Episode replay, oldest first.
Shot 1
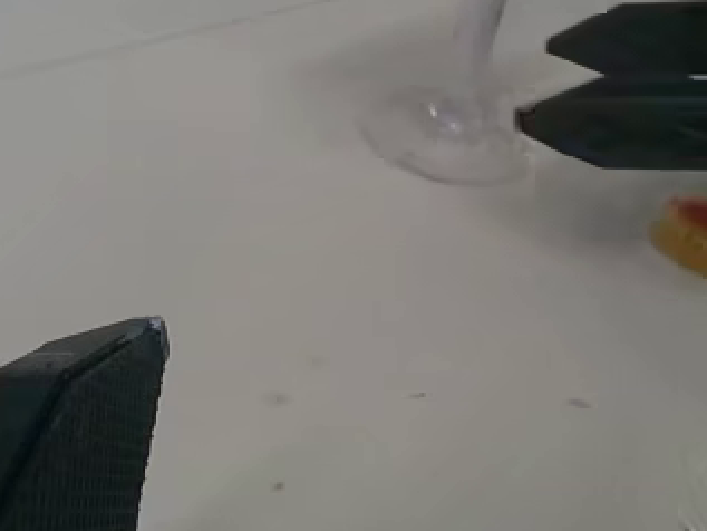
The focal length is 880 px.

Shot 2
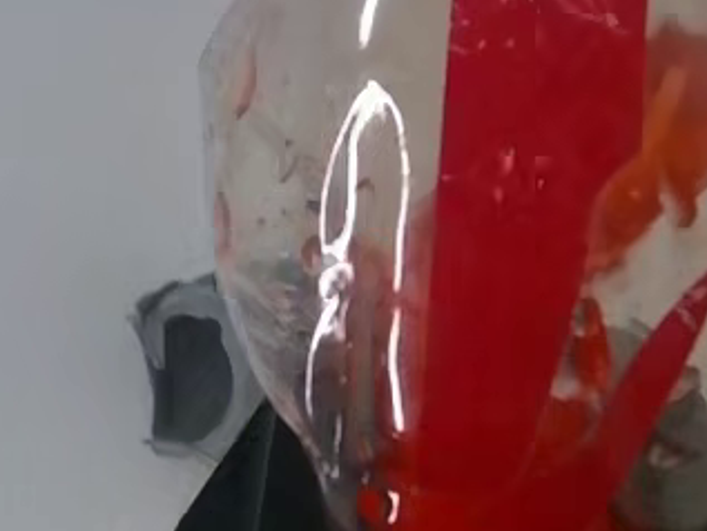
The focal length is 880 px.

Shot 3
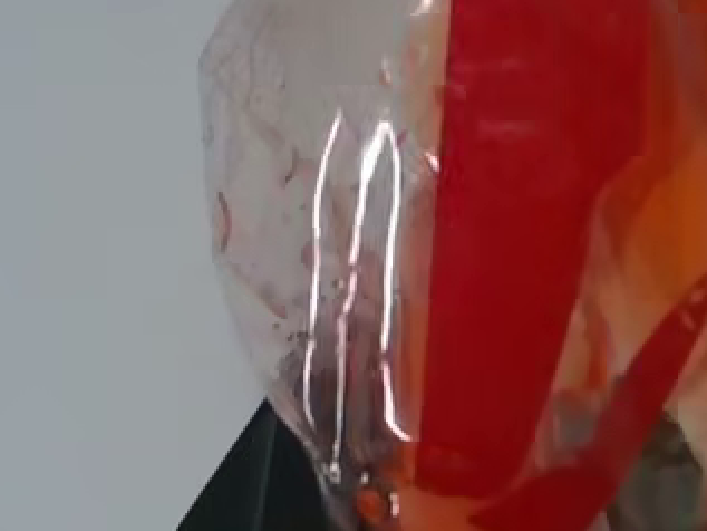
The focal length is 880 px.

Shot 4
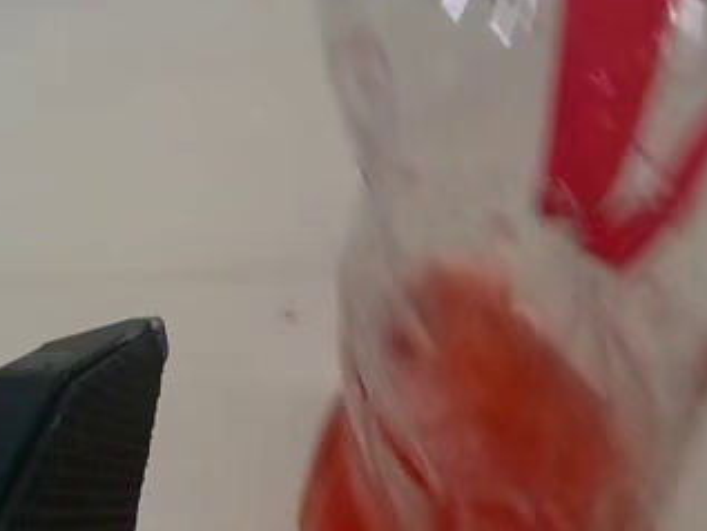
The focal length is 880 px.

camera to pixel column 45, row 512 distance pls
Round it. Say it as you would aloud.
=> seven centimetres
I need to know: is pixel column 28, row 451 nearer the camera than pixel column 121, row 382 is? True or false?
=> true
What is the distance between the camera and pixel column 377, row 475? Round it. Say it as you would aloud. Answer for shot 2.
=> six centimetres
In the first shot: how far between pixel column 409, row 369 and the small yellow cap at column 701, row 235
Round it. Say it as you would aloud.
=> twelve centimetres
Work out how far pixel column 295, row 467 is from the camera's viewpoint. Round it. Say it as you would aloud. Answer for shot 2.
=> seven centimetres
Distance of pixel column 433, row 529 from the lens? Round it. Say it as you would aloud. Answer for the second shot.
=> six centimetres
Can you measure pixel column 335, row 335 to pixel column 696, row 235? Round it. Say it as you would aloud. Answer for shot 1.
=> thirteen centimetres
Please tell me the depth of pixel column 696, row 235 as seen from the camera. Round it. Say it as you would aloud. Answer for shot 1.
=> twenty-nine centimetres
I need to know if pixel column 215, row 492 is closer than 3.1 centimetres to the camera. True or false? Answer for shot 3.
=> false
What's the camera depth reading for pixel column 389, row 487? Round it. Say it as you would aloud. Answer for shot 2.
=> six centimetres
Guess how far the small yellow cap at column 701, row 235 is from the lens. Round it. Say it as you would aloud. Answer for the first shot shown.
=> twenty-nine centimetres
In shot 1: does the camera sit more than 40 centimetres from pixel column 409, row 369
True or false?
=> false
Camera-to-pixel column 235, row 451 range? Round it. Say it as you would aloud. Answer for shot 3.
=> eight centimetres
